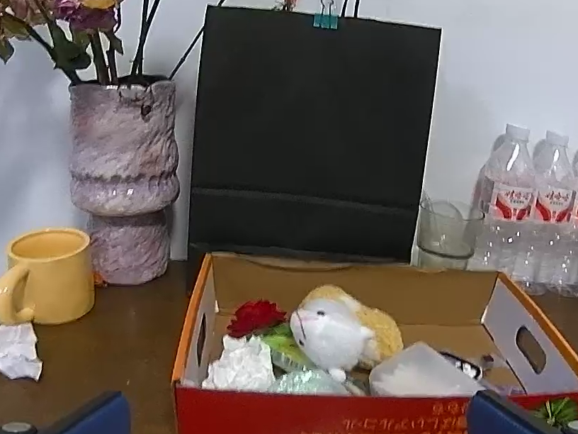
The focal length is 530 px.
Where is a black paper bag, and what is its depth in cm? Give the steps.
Location: (312, 120)
Opposite edges: (195, 130), (425, 152)
Size in pixels = √((425 - 195)² + (152 - 130)²) = 231 px
True size ≈ 24.7 cm
Distance = focal length × true size / size in pixels = 530 × 24.7 / 231 = 56.7 cm
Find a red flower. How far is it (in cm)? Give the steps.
Location: (253, 315)
Opposite edges: (229, 324), (279, 309)
Size in pixels = √((279 - 229)² + (324 - 309)²) = 52 px
True size ≈ 4.9 cm
Distance = focal length × true size / size in pixels = 530 × 4.9 / 52 = 49.9 cm
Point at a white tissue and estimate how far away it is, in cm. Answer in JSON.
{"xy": [9, 347], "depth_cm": 44.3}
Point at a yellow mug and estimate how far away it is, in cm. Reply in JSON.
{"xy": [48, 280], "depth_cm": 49.7}
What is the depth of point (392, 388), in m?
0.41
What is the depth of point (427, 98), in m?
0.52
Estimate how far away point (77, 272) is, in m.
0.52
